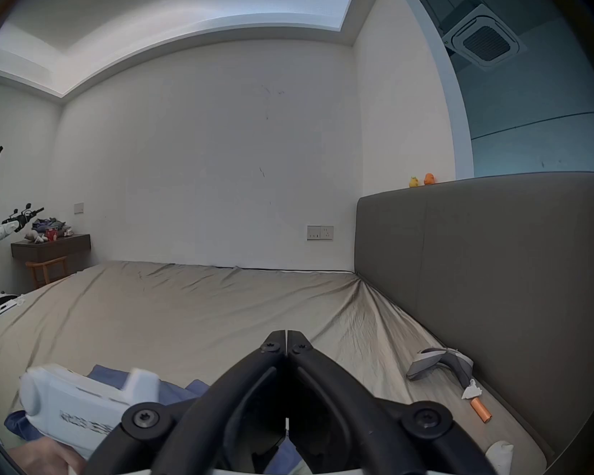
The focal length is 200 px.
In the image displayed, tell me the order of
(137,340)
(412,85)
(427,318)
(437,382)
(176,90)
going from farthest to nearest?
1. (176,90)
2. (412,85)
3. (427,318)
4. (137,340)
5. (437,382)

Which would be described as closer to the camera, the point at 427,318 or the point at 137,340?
the point at 137,340

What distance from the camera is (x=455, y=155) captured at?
506mm

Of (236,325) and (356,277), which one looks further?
(356,277)

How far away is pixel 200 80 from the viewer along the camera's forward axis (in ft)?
3.709

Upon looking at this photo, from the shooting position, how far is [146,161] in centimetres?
116.8

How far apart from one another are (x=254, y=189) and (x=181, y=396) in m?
1.179

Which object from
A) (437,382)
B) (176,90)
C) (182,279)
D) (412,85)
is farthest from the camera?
(176,90)

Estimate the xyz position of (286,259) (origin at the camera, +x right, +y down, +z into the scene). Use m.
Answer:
(-0.069, 0.143, 1.344)

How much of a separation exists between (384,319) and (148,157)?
5.713 ft

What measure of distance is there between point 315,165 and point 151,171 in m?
1.170

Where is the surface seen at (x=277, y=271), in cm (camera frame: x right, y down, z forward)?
(-12.5, 21.8, 130.2)

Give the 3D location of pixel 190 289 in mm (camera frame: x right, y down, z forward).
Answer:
(-517, 252, 886)

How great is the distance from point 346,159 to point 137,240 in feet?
5.334

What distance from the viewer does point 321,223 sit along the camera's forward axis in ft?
4.383

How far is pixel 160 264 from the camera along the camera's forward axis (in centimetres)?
121.4

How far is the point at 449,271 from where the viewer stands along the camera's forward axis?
0.473 m

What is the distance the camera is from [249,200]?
4.205 feet

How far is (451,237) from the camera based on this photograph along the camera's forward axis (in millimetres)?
474

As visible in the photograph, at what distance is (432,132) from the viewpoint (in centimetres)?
59.6

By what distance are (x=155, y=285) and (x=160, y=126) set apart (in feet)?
3.741

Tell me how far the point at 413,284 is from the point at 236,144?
127.1cm
